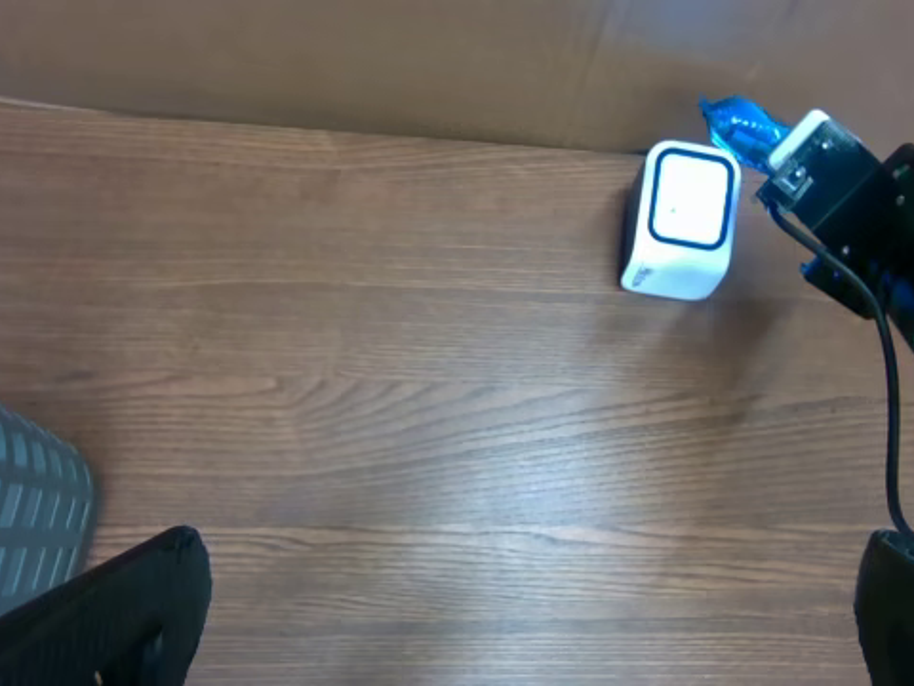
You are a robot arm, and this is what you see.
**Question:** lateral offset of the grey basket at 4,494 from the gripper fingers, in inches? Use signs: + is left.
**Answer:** 11.2

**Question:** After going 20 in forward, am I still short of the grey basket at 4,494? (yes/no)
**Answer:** no

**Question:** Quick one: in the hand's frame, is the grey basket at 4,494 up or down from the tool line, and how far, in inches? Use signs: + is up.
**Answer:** -5.8

